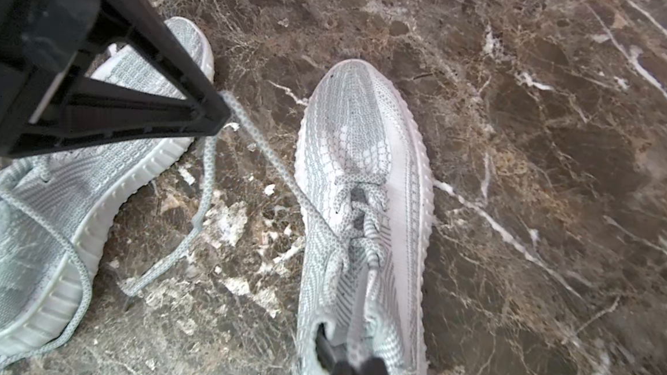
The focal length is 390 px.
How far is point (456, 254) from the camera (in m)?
0.280
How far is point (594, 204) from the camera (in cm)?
28.7
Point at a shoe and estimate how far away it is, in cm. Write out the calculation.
Position in the image: (361, 161)
Opposite edges: (304, 256), (425, 255)
Size in pixels = √((425 - 304)² + (256 - 255)²) = 121 px
Actual size ≈ 8.1 cm
Distance = focal length × actual size / size in pixels = 390 × 8.1 / 121 = 26.1 cm
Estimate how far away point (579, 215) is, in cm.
28.5
